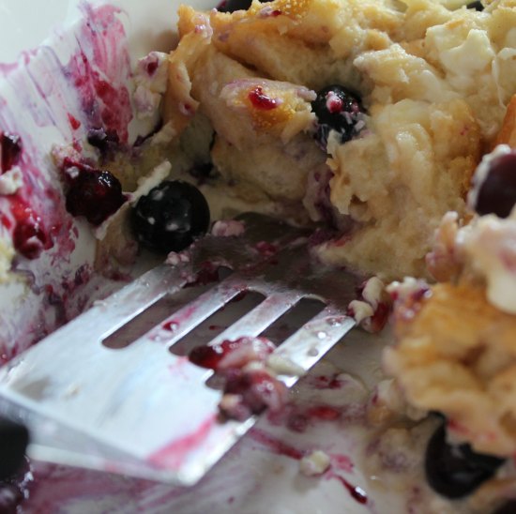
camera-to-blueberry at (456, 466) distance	194 mm
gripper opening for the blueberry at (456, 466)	11 mm
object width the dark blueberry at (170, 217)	14 mm
